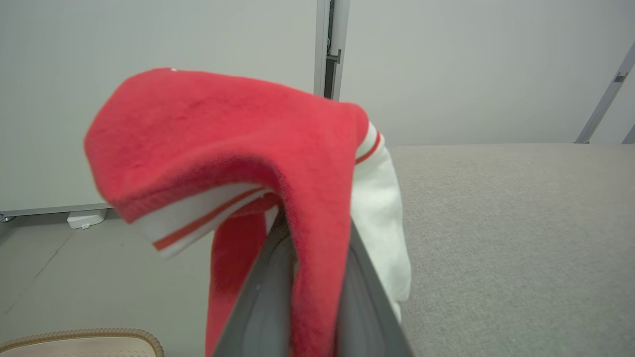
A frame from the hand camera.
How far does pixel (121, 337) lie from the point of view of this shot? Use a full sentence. In camera coordinates, pixel (121, 337) has a depth of 35.5 cm.
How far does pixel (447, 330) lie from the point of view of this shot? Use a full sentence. In camera coordinates, pixel (447, 330) has a depth of 18.9 cm.
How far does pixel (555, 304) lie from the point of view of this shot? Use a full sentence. In camera coordinates, pixel (555, 304) has a depth of 19.5 cm.
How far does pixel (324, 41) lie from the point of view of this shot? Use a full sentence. In camera coordinates, pixel (324, 41) has a depth of 59.9 cm.
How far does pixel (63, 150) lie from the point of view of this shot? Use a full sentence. In camera coordinates, pixel (63, 150) has a depth of 60.4 cm.
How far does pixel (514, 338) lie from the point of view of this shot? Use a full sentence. In camera coordinates, pixel (514, 338) has a depth of 17.8 cm.
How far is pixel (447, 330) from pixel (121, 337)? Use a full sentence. The distance separating pixel (447, 330) and pixel (121, 337) is roughly 45.4 cm.
